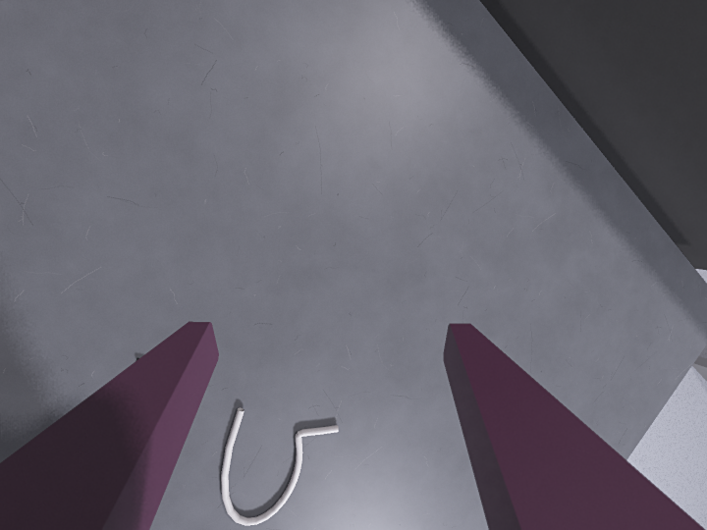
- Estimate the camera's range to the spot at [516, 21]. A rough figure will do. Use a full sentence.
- The distance between the lens and the spot at [516, 21] is 43 cm.
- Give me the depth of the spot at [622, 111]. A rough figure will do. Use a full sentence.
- The spot at [622, 111] sits 43 cm from the camera.
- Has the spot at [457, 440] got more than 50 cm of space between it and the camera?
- Nope.
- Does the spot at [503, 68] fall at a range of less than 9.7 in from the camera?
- Nope.
